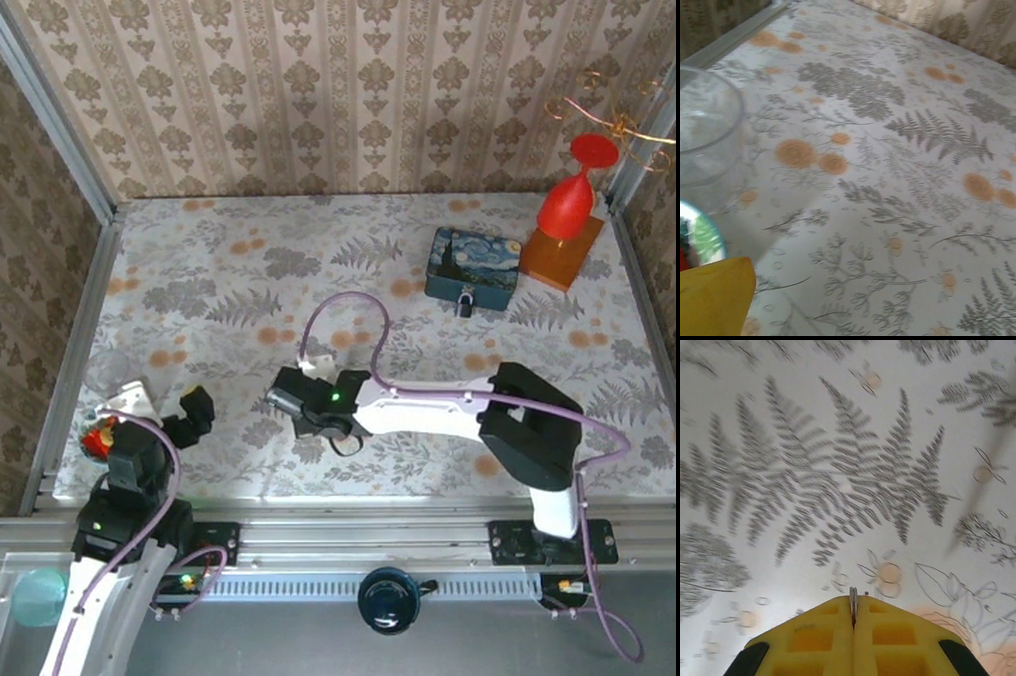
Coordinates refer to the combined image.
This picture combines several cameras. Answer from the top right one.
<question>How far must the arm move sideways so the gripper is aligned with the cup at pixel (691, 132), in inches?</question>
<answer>For the cup at pixel (691, 132): 6.7 inches left.</answer>
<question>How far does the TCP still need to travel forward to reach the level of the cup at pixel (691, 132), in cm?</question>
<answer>The cup at pixel (691, 132): 15.5 centimeters.</answer>
